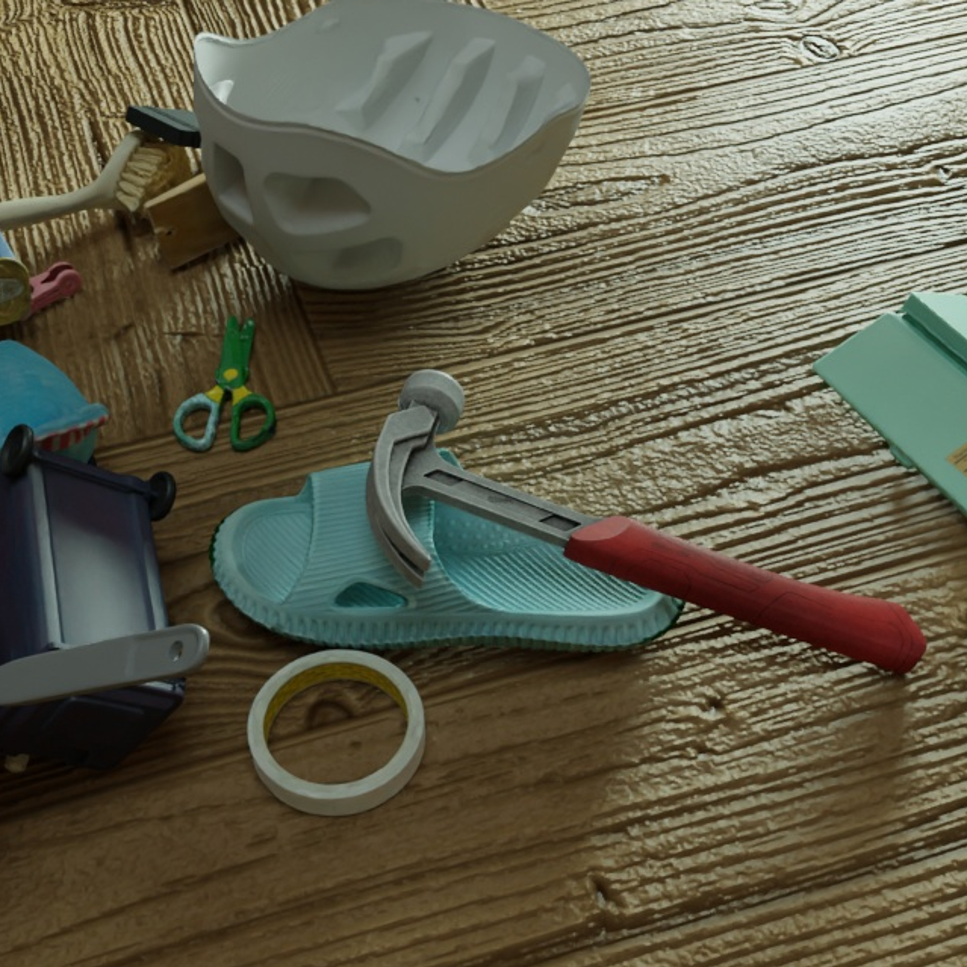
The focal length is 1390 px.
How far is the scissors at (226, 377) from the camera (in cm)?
92.5
